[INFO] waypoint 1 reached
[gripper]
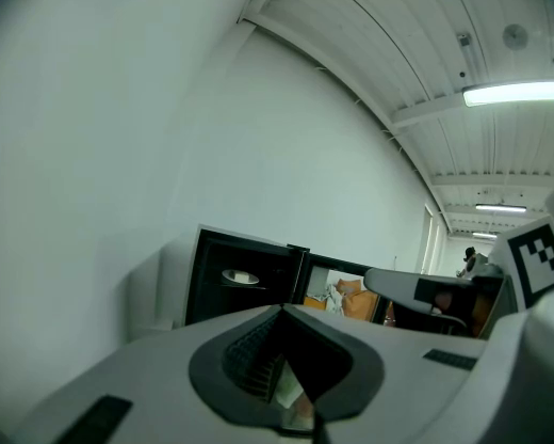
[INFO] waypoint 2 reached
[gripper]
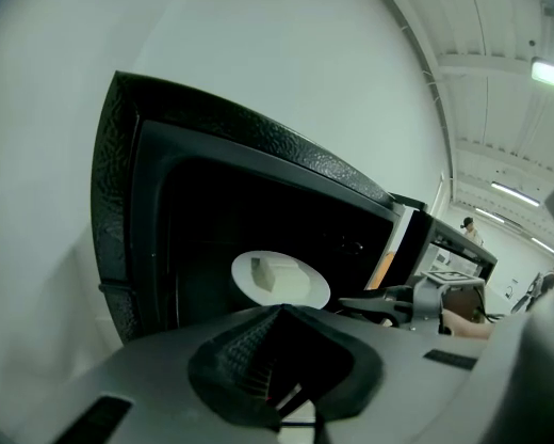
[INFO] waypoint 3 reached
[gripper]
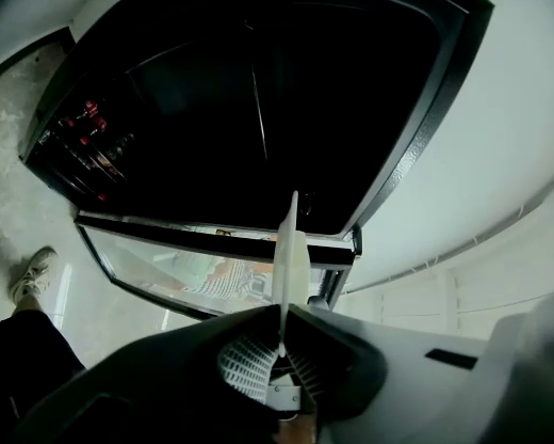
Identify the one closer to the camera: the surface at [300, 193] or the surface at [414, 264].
surface at [300, 193]

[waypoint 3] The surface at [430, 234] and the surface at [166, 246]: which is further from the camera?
surface at [430, 234]

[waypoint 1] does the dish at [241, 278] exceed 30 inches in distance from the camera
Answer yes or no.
No.

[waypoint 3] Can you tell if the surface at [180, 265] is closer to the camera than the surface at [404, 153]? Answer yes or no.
No.

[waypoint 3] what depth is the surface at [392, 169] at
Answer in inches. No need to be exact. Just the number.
6

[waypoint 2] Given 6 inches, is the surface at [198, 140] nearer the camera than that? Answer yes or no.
Yes.

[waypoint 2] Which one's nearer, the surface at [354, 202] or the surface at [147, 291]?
surface at [147, 291]

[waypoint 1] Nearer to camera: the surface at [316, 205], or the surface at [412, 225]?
surface at [316, 205]

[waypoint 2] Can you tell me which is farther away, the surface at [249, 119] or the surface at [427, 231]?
surface at [427, 231]

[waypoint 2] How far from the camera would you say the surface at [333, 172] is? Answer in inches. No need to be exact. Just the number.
5

